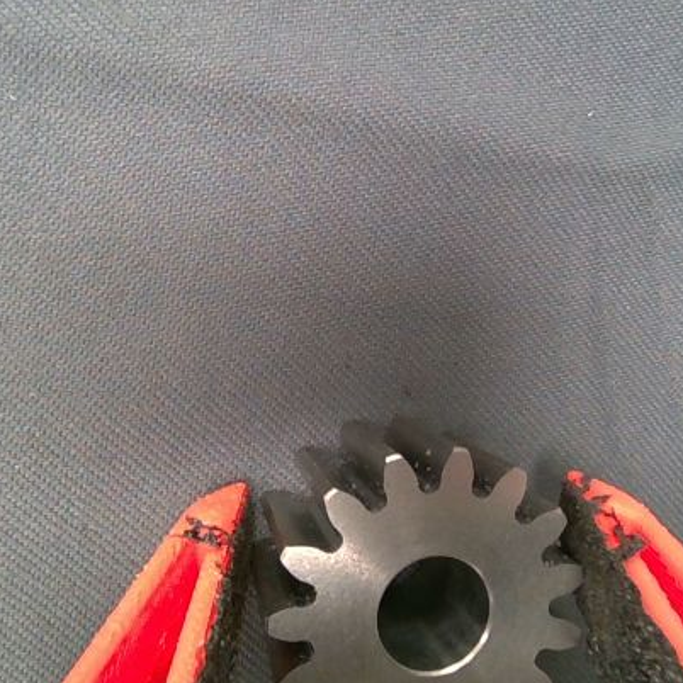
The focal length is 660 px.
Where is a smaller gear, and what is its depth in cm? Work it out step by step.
Location: (423, 609)
Edge pixels: (259, 585), (576, 585)
Apparent size = 576 − 259 = 317 px
Actual size ≈ 4.1 cm
Depth = focal length × actual size / apparent size = 660 × 4.1 / 317 = 8.5 cm
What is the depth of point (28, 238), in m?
0.09
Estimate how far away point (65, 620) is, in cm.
9.4
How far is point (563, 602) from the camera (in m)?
0.09
